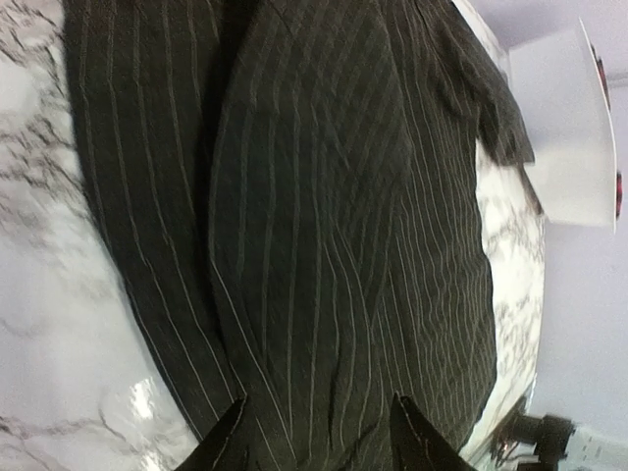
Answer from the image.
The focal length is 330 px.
Depth of point (180, 300) from the viewer? Use metres.
0.123 meters.
Which has the lower depth value, point (417, 153) or point (491, 74)?
Point (417, 153).
Which is further off, point (292, 434) or point (510, 409)?
Point (510, 409).
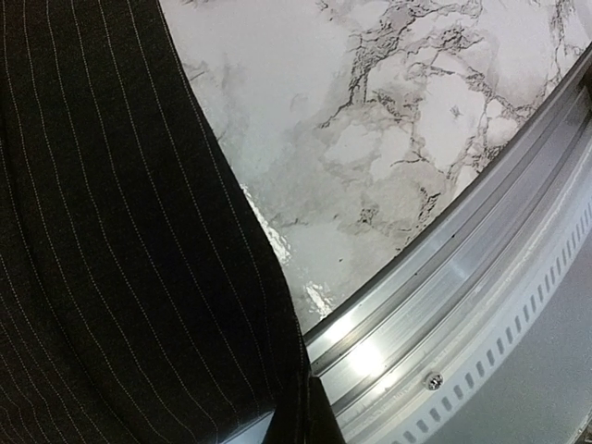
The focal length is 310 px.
Depth of point (443, 336) from the viewer? Use metres.
0.154 meters.
Which has the lower depth value, point (539, 251) or point (57, 397)?
Point (57, 397).
Which is further off, point (69, 296) or point (432, 360)?
Point (432, 360).
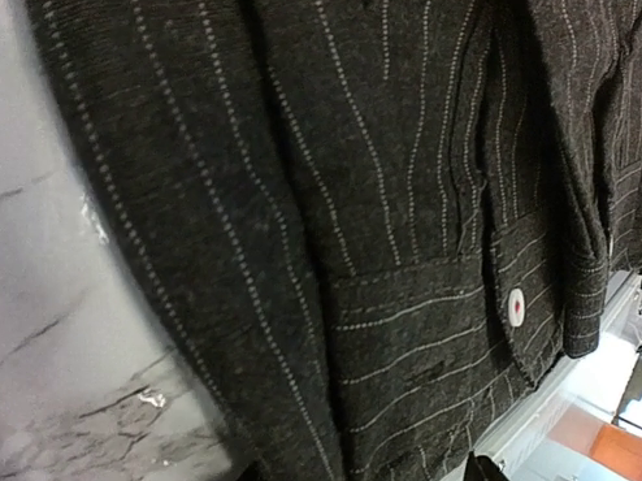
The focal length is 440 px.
Depth of point (141, 459) from the viewer? Use metres.
0.071 meters.
Which has the lower depth value, point (347, 410) or point (235, 187)?
Point (235, 187).
